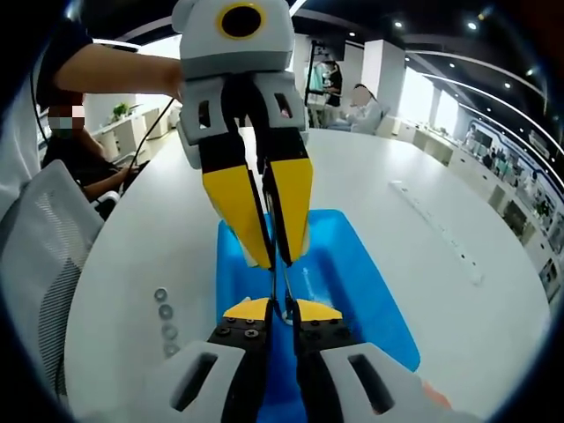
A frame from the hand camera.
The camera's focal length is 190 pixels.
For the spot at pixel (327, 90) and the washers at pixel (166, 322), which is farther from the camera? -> the spot at pixel (327, 90)
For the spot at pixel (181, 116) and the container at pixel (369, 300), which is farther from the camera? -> the container at pixel (369, 300)
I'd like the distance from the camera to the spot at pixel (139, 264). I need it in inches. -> 6.5 inches
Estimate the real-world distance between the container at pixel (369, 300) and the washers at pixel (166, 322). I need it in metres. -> 0.180 metres
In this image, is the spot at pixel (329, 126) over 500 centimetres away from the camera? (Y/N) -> N
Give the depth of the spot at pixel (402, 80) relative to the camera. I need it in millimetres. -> 2644 millimetres
